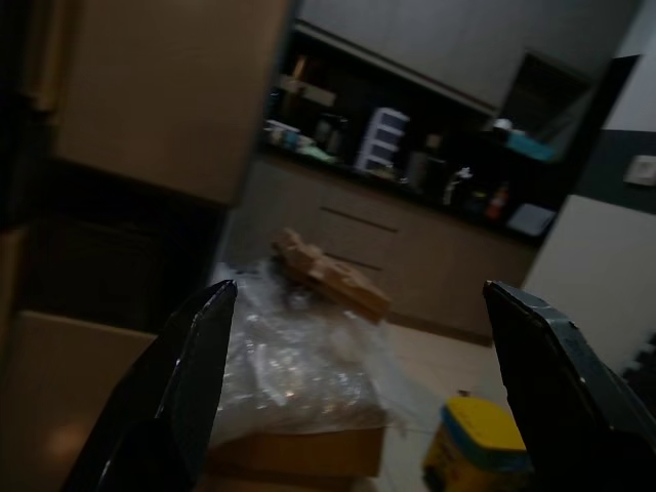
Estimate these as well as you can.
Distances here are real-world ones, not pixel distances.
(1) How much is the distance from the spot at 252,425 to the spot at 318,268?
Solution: 17.0 in.
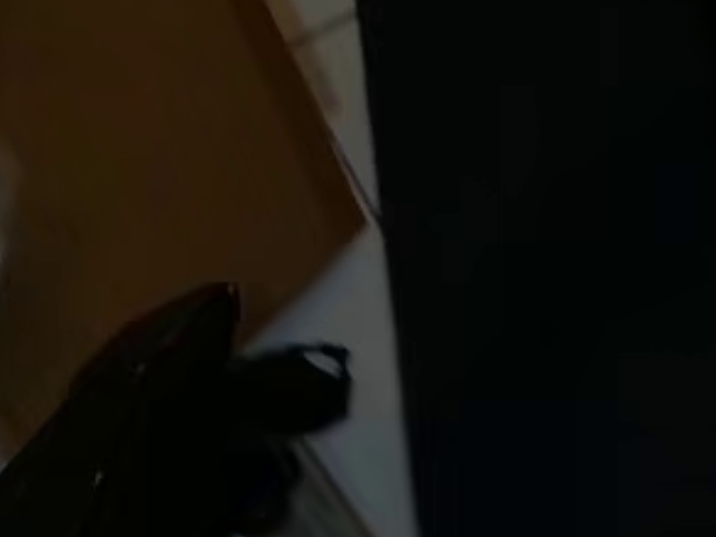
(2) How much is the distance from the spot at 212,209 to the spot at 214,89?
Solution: 2.7 in.
